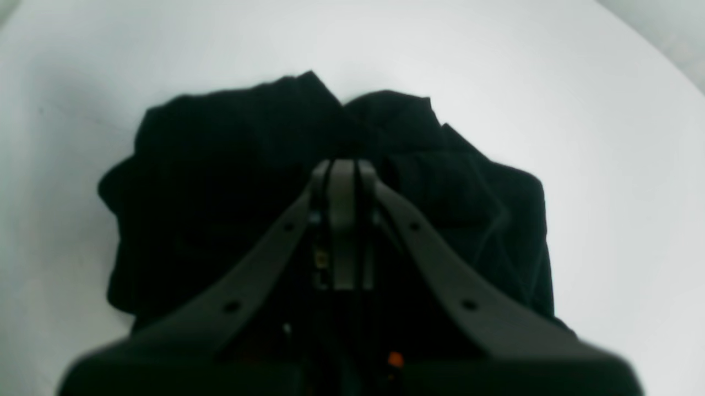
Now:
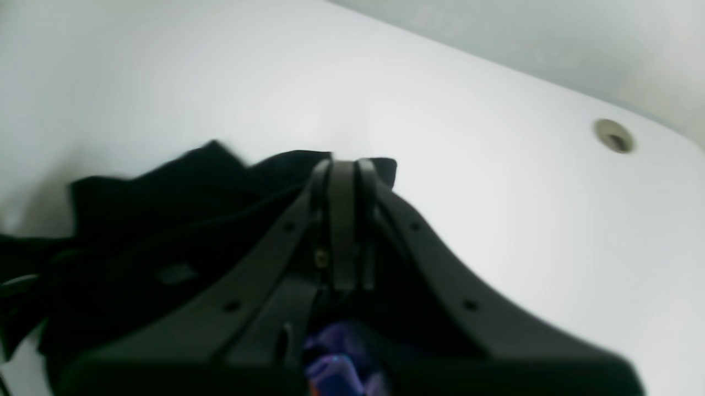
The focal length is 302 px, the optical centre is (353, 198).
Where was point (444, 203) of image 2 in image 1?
[570, 193]
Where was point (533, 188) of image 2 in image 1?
[673, 201]
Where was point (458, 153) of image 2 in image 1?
[595, 138]
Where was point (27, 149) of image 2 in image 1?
[129, 26]
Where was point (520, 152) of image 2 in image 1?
[666, 154]
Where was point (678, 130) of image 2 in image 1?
out of view
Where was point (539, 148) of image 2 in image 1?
[688, 154]
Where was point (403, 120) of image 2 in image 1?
[538, 84]
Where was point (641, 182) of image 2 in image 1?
out of view
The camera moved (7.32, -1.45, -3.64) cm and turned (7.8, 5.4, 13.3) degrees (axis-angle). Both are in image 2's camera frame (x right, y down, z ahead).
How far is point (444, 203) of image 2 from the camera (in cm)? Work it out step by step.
Match in image 1: (570, 193)
Lens distortion: small
Corrected for the turn = (570, 193) rotated by (-7.8, -5.4, -13.3) degrees = (527, 189)
Parallax in x = 527 - 444 = 83 px
Pixels from centre = 527 - 353 = 174 px
Depth = (focal length * move right - pixels from centre * move ahead) / parallax = (302 * 7.32 - 174 * (-3.64)) / 83 = (2210.64 - (-633.36)) / 83 = 2844 / 83 = 34.3 cm
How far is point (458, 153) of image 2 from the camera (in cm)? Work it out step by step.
Match in image 1: (595, 138)
Lens distortion: small
Corrected for the turn = (595, 138) rotated by (-7.8, -5.4, -13.3) degrees = (532, 136)
Parallax in x = 532 - 458 = 74 px
Pixels from centre = 532 - 353 = 179 px
Depth = (focal length * move right - pixels from centre * move ahead) / parallax = (302 * 7.32 - 179 * (-3.64)) / 74 = (2210.64 - (-651.56)) / 74 = 2862.2 / 74 = 38.7 cm
